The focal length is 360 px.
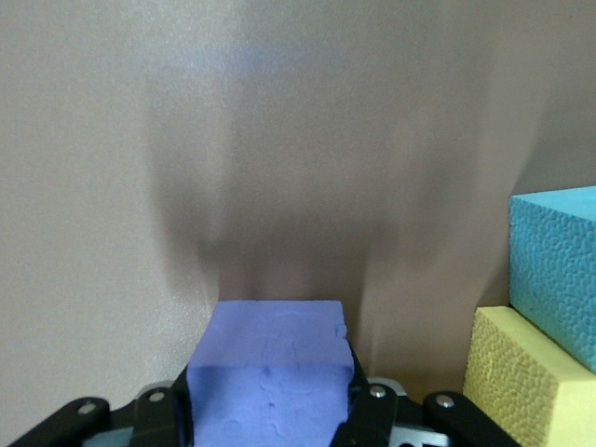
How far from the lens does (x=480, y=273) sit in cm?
18.3

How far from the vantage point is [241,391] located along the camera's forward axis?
114mm

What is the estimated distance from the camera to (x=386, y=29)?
0.151 meters

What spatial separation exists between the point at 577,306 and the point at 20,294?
0.769 ft

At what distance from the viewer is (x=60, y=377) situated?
172 millimetres

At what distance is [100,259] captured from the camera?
160 millimetres

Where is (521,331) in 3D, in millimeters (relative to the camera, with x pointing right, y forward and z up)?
(101, 164, -49)

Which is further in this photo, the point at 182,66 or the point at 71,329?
the point at 71,329

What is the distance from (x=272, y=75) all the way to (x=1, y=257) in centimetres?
14.1

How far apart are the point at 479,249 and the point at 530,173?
43 millimetres

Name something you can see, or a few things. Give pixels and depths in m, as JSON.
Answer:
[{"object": "purple block", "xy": [269, 373], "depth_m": 0.114}]

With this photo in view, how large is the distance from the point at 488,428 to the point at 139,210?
0.148 m

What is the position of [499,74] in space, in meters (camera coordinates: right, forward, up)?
(0.090, 0.161, 0.067)

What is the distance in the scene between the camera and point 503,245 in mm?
181

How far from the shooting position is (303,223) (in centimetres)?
16.6

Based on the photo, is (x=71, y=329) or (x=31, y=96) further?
(x=71, y=329)

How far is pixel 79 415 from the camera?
10.1 centimetres
